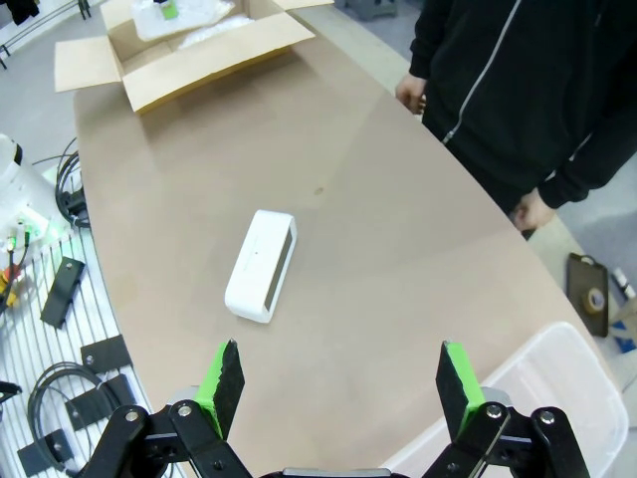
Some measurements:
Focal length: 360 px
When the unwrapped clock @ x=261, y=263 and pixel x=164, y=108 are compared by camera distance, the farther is pixel x=164, y=108.
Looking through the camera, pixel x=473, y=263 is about 19.7 inches away.
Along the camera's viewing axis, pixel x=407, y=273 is 19.5 inches out.
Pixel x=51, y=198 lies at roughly 26.2 inches from the camera.
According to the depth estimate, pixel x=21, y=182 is 22.3 inches from the camera.
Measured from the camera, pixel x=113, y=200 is 21.6 inches away.
